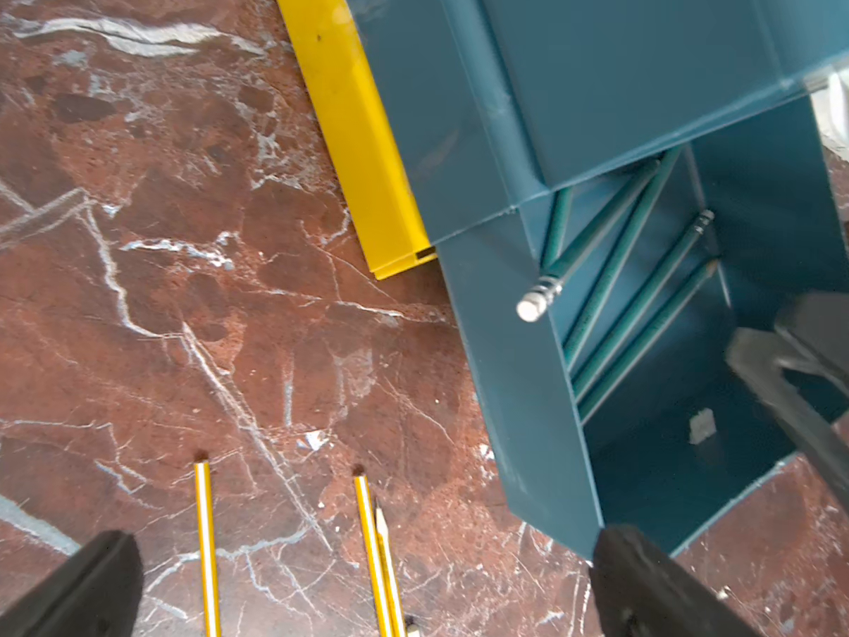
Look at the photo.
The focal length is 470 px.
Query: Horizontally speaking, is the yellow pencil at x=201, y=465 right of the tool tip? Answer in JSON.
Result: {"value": false}
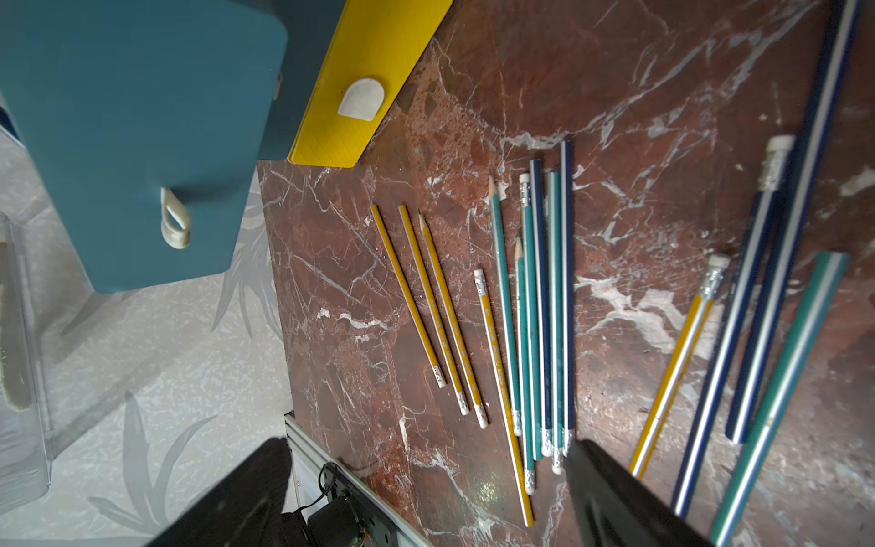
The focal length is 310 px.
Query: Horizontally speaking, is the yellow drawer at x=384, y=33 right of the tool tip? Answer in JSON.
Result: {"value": false}
